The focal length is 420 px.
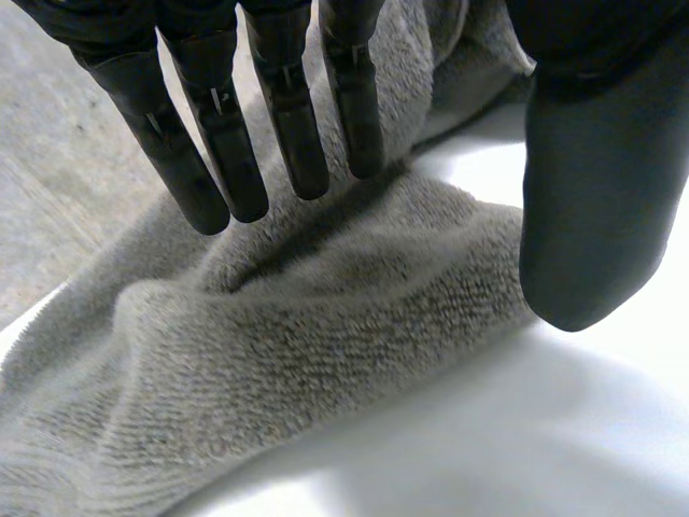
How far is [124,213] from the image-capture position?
642 millimetres

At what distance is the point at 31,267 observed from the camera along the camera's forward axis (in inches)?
22.63

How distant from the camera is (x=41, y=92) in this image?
1.849 ft

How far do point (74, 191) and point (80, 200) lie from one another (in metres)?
0.01

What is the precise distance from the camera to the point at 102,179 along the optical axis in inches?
24.39

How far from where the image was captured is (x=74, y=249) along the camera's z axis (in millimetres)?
605

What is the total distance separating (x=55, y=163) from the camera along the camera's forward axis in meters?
0.58

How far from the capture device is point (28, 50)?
1.810 ft

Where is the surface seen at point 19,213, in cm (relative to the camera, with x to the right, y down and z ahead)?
(-43.6, -6.5, 56.1)

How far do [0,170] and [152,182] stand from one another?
0.612 feet

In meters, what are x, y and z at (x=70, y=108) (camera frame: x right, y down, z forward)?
(-0.385, -0.215, 0.586)

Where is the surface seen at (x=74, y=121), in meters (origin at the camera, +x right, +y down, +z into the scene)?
(-0.382, -0.199, 0.591)

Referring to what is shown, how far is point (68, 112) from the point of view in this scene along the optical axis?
584 mm

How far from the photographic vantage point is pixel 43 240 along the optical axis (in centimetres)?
58.0
